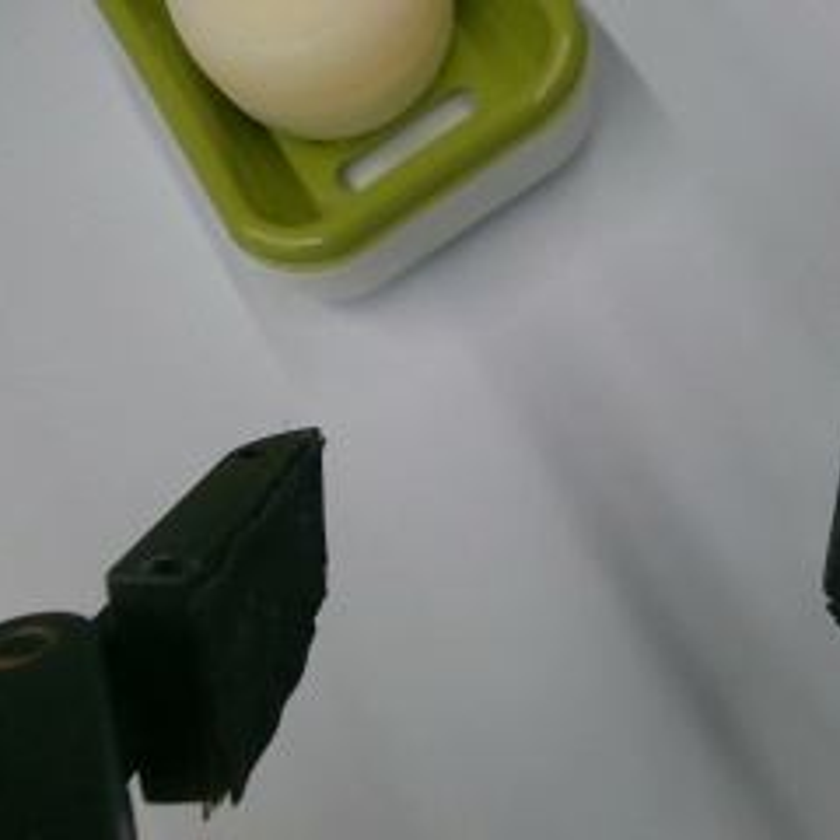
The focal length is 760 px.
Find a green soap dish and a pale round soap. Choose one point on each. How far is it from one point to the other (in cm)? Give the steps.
Green soap dish: at (404, 204), depth ≈ 16.7 cm
Pale round soap: at (320, 64), depth ≈ 16.7 cm
Offset across the image ≈ 3.6 cm
Depth offset = 16.7 - 16.7 = 0.0 cm
Straight-line distance = sqrt(offset across the image^2 + depth offset^2) = sqrt(3.6^2 + 0.0^2) = 3.6 cm
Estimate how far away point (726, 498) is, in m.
0.17
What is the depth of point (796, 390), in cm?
17.5
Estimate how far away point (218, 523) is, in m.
0.07
